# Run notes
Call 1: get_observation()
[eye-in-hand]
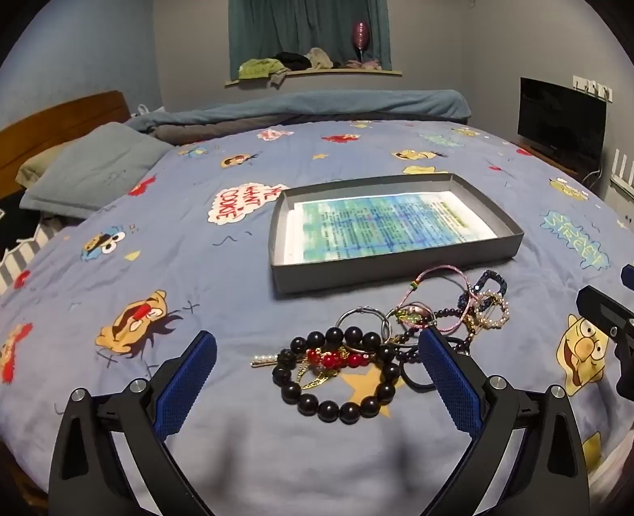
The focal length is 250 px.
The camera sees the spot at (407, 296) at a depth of 22.6 cm.
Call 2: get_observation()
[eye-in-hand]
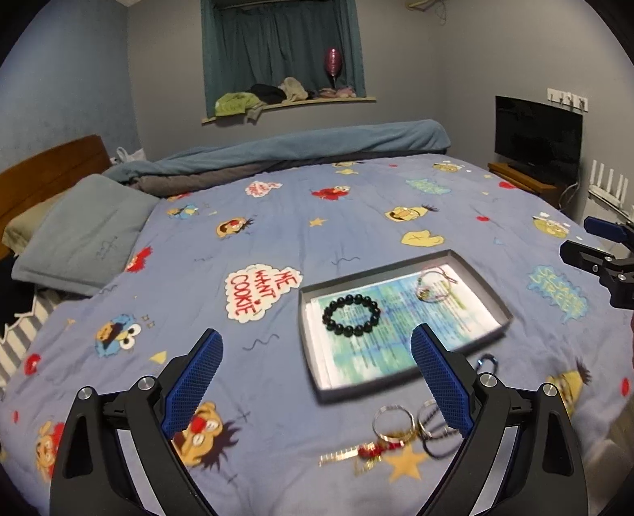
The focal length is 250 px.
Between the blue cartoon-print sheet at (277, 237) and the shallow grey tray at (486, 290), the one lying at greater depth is the blue cartoon-print sheet.
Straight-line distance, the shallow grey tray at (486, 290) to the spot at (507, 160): 166.9 cm.
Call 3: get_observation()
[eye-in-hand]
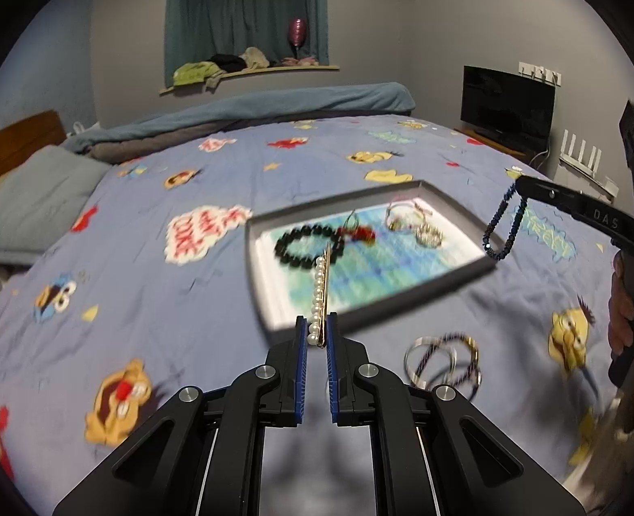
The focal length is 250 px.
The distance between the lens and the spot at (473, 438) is 4.4 cm.
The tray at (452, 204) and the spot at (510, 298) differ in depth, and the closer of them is the spot at (510, 298).
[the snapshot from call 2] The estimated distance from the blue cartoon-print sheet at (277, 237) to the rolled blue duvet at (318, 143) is 72.8 cm.
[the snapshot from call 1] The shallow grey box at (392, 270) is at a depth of 23.5 cm.
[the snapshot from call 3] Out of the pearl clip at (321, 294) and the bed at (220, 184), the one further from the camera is the bed.
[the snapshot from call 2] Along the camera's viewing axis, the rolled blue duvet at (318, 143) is 113.2 cm out.
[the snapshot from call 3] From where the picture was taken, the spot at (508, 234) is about 31.7 cm away.
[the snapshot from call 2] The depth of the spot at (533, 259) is 40.6 cm.
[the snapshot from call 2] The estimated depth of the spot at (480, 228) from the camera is 53.4 cm.
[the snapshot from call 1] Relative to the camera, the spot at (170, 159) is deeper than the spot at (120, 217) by 35.2 cm.
